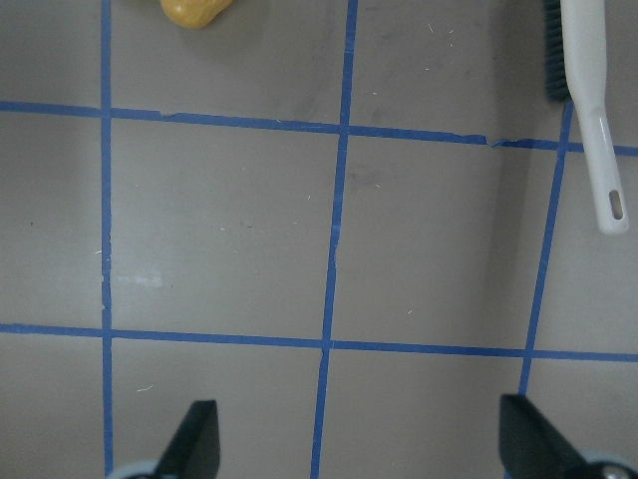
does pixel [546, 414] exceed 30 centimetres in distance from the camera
yes
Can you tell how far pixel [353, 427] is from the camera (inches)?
21.5 inches
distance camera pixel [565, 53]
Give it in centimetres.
43.4 centimetres
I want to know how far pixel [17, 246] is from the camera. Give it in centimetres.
49.1 centimetres
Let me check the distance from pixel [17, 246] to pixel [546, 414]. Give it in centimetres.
63.0 centimetres
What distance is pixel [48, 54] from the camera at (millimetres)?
457 millimetres
